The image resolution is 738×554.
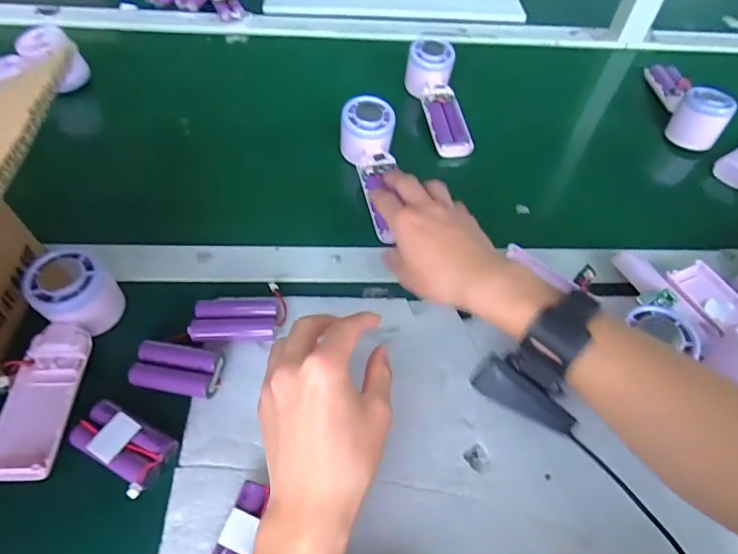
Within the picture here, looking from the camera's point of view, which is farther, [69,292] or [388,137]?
[388,137]

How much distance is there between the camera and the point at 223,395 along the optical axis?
36.0cm

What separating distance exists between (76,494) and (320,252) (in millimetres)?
265

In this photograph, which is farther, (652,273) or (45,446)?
(652,273)

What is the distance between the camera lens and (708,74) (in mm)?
659

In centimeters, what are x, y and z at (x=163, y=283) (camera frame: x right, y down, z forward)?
(-18.2, 0.6, 42.8)

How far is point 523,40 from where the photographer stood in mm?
707

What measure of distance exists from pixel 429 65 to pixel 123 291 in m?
0.426

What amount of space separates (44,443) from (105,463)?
1.75 inches

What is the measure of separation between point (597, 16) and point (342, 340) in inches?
37.07

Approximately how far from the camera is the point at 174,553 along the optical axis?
306mm

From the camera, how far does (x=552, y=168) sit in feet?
2.929

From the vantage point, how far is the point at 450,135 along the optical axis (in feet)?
1.806

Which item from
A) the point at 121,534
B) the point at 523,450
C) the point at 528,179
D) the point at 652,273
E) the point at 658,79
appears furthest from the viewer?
the point at 528,179

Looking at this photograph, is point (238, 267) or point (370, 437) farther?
point (238, 267)

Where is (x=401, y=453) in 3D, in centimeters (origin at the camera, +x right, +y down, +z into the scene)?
(2.3, 12.7, 34.6)

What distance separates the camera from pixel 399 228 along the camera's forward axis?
369 mm

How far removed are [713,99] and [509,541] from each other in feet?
1.738

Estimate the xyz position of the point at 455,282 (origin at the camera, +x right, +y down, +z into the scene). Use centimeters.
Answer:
(6.2, 0.4, 34.1)

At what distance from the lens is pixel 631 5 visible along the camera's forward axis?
0.682m

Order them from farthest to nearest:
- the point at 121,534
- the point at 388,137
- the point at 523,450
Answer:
the point at 388,137, the point at 523,450, the point at 121,534

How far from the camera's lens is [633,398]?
285mm

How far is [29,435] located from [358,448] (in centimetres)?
23.4
